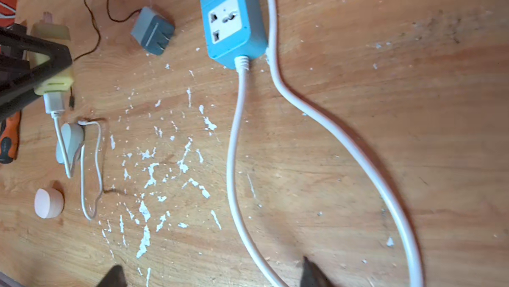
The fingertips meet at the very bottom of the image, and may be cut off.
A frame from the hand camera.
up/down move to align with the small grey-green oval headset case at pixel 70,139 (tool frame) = down by 14 centimeters
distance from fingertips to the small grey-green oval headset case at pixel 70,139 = 41 centimeters
